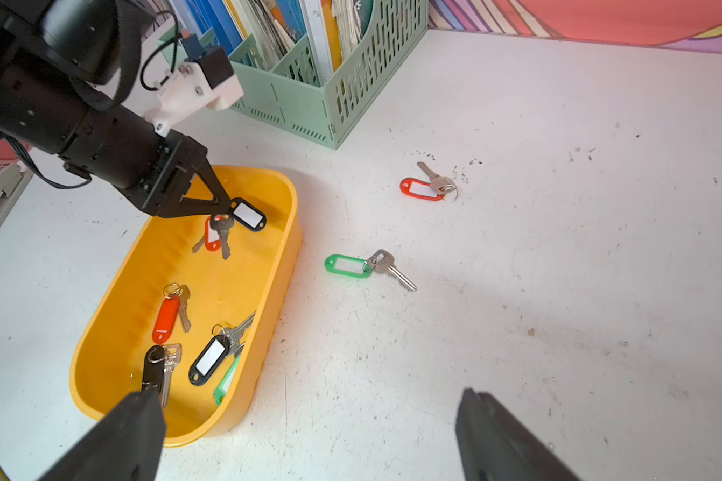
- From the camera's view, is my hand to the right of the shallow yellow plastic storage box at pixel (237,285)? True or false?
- true
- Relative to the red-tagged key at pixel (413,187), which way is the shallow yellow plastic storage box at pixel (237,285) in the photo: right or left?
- left
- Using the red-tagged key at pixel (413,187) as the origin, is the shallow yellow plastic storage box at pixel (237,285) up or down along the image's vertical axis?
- down
